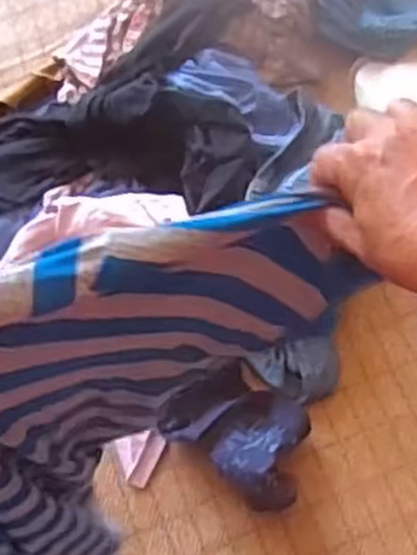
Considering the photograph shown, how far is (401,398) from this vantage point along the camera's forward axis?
37.53 inches

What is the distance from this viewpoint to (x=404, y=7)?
1077 mm

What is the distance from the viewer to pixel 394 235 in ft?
1.337

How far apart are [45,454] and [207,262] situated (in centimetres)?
20.1

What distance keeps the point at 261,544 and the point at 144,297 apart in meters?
0.517

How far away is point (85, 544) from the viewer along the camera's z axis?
773 millimetres

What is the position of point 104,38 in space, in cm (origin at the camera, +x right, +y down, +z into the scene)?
(-12.9, -30.1, 109.1)

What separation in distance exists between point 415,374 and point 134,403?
0.443m

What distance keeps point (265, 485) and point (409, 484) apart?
0.180m

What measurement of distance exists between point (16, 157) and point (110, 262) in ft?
2.141

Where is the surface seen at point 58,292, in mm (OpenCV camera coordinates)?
(-75, 8, 436)

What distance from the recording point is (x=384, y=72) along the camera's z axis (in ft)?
3.498

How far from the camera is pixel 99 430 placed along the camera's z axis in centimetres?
68.2

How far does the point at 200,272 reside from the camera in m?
0.484

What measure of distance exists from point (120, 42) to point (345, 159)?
714mm

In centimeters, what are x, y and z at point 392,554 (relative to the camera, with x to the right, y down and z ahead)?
(19.7, 29.8, 89.6)

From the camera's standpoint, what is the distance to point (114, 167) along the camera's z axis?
3.377 ft

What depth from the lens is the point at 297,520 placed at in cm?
92.0
